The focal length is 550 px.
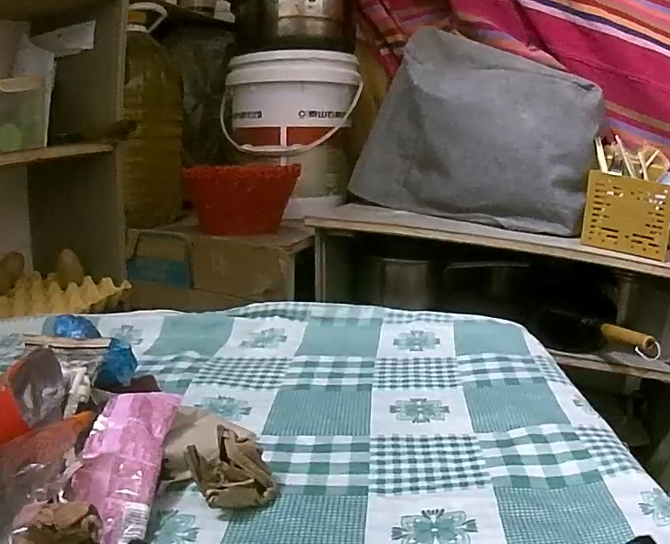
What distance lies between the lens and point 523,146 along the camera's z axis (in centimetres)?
91.1

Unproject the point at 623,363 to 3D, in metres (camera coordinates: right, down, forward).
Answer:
(0.500, 0.144, 0.855)

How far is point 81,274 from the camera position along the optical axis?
0.965m

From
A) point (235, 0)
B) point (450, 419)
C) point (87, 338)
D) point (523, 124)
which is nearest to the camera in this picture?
point (87, 338)

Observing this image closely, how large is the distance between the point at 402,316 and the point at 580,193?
1.603ft

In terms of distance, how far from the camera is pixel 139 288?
0.991 metres

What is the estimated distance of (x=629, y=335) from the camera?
2.485ft

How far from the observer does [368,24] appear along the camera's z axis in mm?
1279

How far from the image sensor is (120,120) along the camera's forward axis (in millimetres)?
922

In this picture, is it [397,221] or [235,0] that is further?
[235,0]

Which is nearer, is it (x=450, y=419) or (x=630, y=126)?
(x=450, y=419)

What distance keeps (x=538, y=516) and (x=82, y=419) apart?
10.91 inches

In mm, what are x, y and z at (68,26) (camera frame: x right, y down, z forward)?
(-514, -495, 901)

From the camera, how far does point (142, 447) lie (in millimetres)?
305

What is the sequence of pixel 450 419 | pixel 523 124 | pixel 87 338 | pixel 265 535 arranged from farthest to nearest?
pixel 523 124 > pixel 450 419 > pixel 87 338 > pixel 265 535

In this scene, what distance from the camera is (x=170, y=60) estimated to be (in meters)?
1.114

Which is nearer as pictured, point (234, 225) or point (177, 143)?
point (234, 225)

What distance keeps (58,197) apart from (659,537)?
109.5cm

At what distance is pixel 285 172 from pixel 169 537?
79.2cm

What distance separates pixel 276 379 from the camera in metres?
0.484

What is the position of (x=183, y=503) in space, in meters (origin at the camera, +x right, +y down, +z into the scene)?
(-0.095, 0.137, 0.305)

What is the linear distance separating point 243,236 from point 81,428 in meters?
0.705

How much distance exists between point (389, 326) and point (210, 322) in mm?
198
